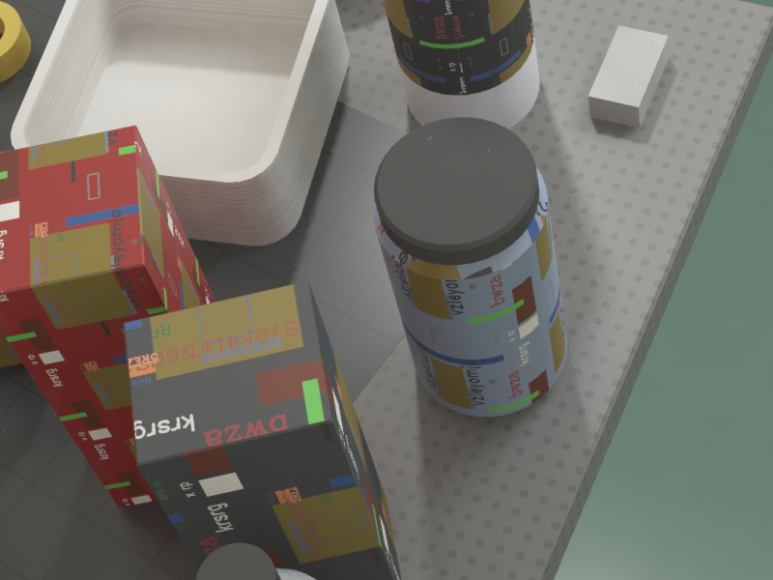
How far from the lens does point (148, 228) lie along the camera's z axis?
72.3cm

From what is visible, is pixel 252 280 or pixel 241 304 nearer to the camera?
pixel 241 304

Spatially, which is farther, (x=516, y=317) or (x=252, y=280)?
(x=252, y=280)

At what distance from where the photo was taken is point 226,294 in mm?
930

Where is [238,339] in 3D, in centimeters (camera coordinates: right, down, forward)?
(-5.8, 1.9, 67.4)

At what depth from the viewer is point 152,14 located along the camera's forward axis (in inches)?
40.68

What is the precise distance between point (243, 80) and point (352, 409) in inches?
12.14

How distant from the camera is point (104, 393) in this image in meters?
0.778

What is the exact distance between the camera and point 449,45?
89.4cm

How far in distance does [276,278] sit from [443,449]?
0.462ft

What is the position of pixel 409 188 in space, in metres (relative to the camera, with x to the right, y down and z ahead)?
(0.010, -0.045, 0.760)

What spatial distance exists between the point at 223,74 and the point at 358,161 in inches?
4.20

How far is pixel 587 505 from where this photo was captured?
5.191 feet

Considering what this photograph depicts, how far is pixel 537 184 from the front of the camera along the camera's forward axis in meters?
0.756

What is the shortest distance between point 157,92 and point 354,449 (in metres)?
0.363

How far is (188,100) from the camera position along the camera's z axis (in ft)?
3.294

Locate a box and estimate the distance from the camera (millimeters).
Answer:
(257, 436), 649 millimeters

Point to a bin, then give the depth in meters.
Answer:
(200, 101), 1.002 meters
